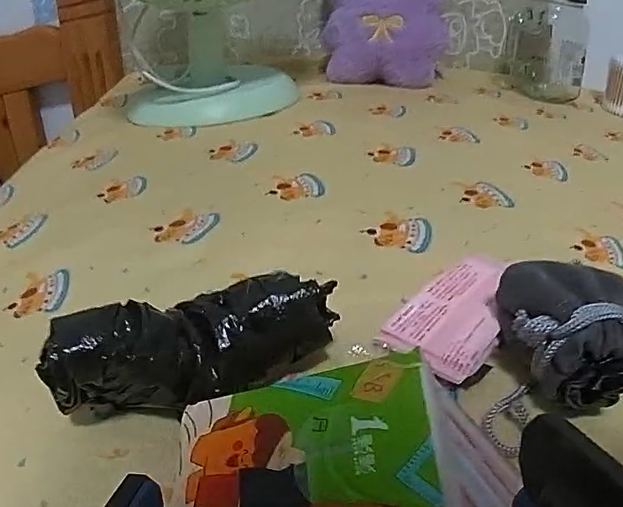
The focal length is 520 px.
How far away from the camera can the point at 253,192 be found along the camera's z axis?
12.62 inches

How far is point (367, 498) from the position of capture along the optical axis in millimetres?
104

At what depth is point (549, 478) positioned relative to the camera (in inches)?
3.10

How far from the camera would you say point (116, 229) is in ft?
0.95

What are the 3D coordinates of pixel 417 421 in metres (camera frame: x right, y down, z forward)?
(0.025, 0.039, 0.114)

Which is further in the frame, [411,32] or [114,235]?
[411,32]

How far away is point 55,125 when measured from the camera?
68.1 centimetres

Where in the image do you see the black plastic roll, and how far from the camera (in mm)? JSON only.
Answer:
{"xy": [185, 345], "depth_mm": 161}

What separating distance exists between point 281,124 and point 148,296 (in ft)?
0.82

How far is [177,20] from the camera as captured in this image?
62.0cm

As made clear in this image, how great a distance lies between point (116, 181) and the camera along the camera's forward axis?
0.35m

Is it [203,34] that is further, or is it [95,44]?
[95,44]

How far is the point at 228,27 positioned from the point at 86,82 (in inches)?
7.85

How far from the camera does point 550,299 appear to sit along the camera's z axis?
169 millimetres

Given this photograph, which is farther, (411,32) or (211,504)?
(411,32)

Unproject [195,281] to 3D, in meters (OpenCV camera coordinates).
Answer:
(-0.055, 0.012, 0.240)

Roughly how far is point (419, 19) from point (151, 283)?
43.4 centimetres

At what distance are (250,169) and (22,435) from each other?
23.6 centimetres
